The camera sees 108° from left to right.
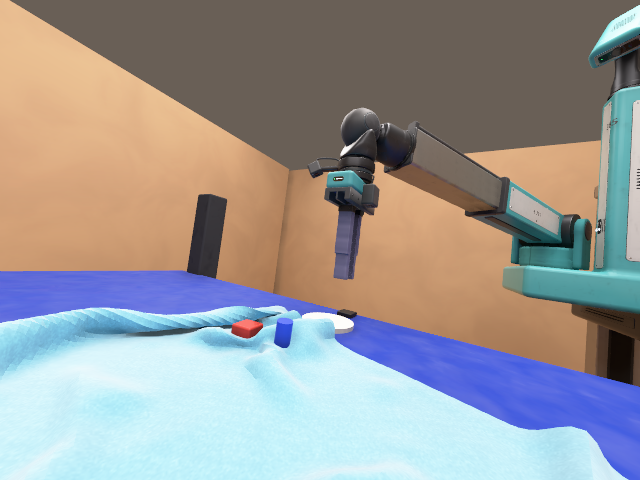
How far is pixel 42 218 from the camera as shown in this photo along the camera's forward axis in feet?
3.574

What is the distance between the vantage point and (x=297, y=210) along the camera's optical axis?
2.532 meters

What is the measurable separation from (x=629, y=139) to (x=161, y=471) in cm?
105.5

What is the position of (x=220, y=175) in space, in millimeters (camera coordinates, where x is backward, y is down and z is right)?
(-1872, -521, -804)

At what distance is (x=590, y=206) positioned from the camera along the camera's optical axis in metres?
1.414

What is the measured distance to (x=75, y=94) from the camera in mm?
1150

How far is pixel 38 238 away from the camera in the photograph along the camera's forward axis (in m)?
1.083

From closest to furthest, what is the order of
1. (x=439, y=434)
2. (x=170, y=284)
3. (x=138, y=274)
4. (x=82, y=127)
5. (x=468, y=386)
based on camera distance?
(x=439, y=434)
(x=468, y=386)
(x=170, y=284)
(x=138, y=274)
(x=82, y=127)

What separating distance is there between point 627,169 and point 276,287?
2446 mm

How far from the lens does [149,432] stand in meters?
0.151

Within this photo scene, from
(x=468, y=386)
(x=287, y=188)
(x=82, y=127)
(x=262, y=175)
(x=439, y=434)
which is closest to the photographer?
(x=439, y=434)

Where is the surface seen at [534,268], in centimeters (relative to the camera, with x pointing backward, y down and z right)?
(-64.4, 7.9, 59.6)

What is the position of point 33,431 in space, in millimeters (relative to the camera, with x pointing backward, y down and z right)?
(-142, 117, -175)

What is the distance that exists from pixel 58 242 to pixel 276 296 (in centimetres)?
127.6

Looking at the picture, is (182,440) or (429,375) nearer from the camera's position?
(182,440)

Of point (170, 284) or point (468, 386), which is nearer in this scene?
point (468, 386)

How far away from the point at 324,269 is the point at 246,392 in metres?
2.090

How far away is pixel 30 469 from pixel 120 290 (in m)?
0.495

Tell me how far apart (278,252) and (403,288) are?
54.03 inches

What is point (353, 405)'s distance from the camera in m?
0.204

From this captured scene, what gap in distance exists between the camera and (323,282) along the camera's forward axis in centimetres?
227.5

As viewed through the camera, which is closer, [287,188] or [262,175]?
[262,175]

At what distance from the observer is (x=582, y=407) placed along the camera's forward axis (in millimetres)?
254
